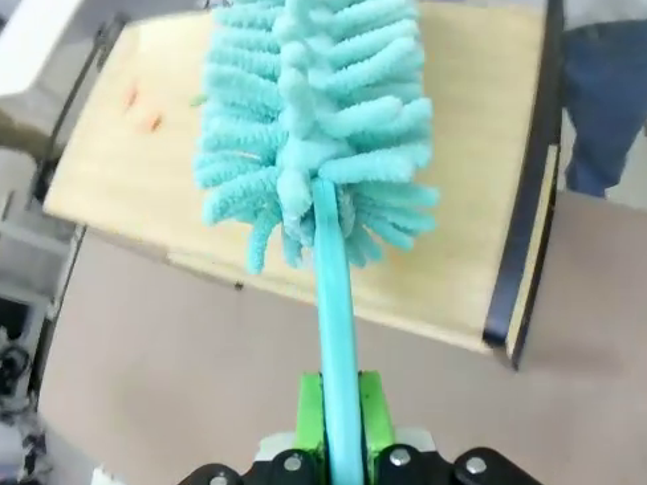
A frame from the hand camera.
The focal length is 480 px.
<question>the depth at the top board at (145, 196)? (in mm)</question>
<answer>~338 mm</answer>
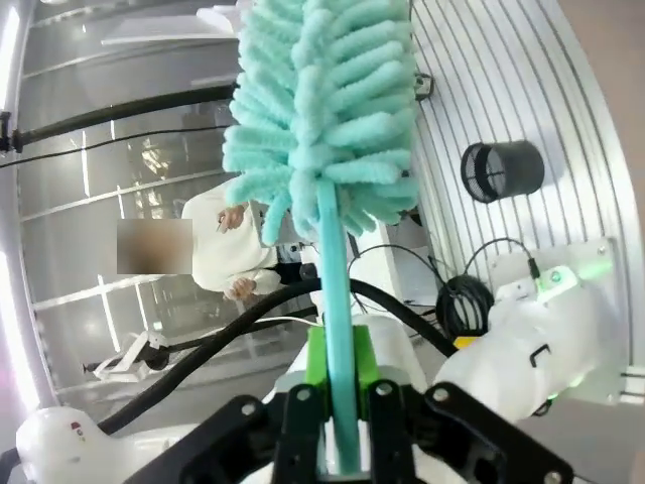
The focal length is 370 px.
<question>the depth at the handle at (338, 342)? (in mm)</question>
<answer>~120 mm</answer>
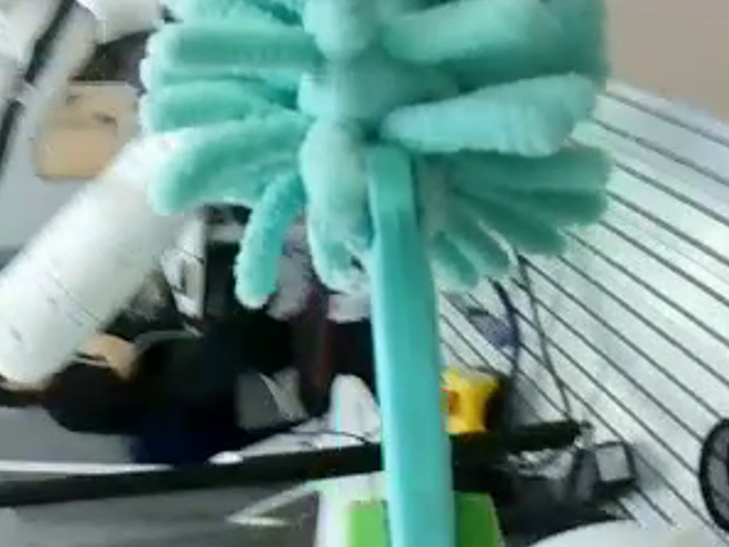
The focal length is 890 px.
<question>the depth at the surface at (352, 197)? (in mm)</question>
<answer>~129 mm</answer>
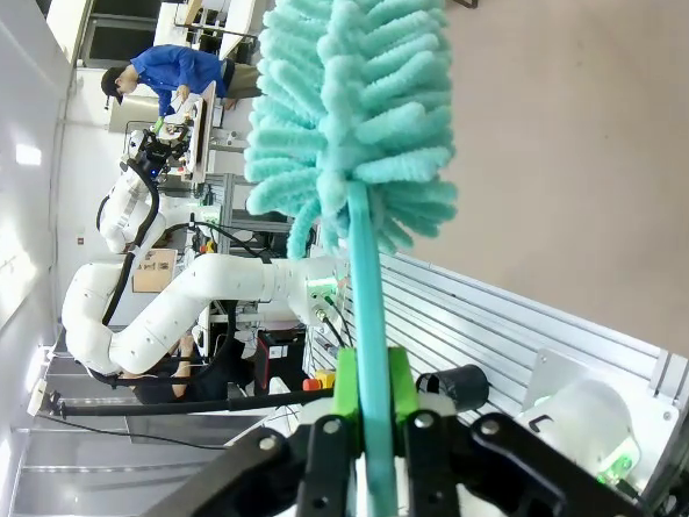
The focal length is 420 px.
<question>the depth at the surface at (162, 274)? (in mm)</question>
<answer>~3167 mm</answer>
